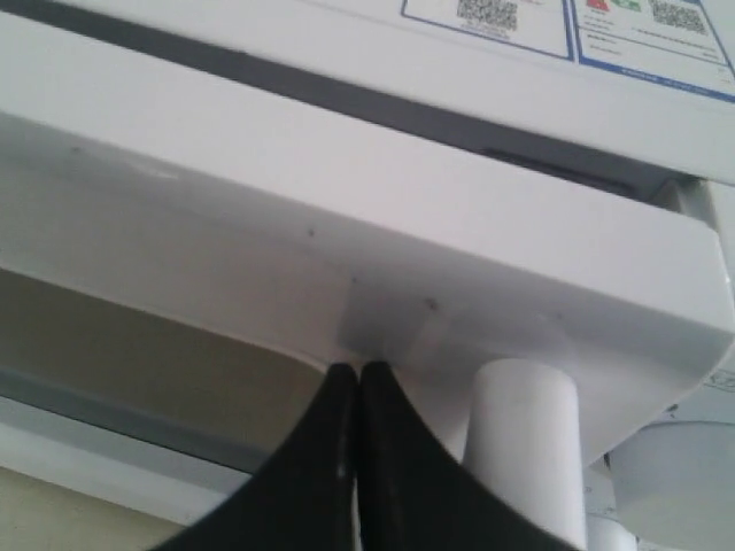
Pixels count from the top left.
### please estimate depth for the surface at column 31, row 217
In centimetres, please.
That's 11.3 centimetres.

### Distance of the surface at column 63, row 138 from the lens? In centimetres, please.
The camera is 9.7 centimetres from the surface at column 63, row 138.

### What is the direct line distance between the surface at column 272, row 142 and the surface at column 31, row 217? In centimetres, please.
It's about 5.3 centimetres.

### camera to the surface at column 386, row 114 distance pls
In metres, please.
Depth: 0.129 metres.

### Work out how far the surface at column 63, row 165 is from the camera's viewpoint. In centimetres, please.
10.1 centimetres or so.

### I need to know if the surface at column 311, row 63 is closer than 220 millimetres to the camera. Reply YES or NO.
YES.

